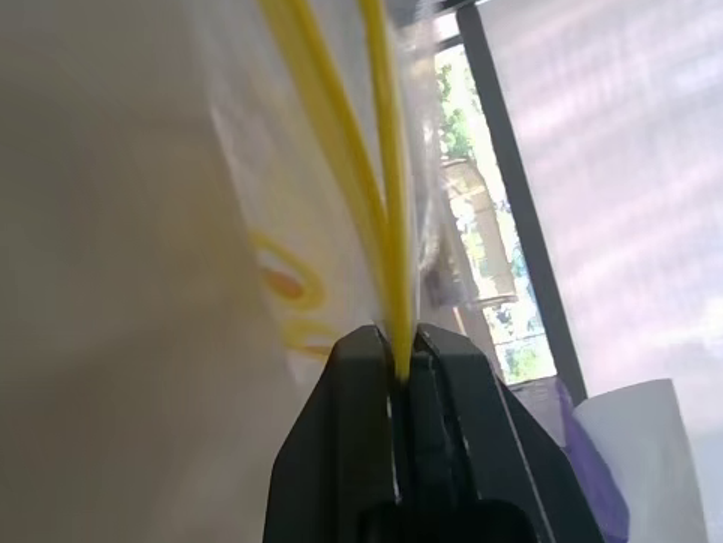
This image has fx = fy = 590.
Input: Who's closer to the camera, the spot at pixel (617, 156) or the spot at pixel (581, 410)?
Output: The spot at pixel (581, 410)
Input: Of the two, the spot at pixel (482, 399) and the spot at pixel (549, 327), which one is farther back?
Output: The spot at pixel (549, 327)
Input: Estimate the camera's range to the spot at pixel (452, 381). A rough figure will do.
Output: Roughly 7 cm
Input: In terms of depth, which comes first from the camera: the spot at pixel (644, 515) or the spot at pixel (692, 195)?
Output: The spot at pixel (644, 515)
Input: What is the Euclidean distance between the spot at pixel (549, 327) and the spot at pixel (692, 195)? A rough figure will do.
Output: Roughly 24 cm
